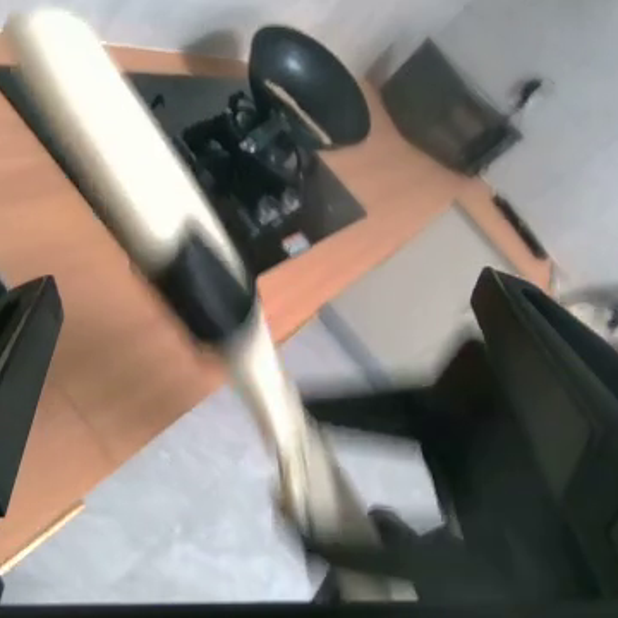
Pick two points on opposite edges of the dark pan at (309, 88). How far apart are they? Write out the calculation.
Real size ~ 26.7 cm
Opposite edges: (250, 49), (369, 128)
Size in pixels = sqrt((369 - 250)**2 + (128 - 49)**2) = 143 px
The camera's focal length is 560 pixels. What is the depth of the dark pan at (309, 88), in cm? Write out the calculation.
Depth = focal length * real size / size in pixels = 560 * 26.7 / 143 = 104.6 cm
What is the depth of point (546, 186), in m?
1.77
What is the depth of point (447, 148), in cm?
161.2
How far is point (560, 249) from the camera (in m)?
1.80
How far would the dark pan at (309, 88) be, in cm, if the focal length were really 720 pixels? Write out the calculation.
Depth = focal length * real size / size in pixels = 720 * 26.7 / 143 = 134.4 cm
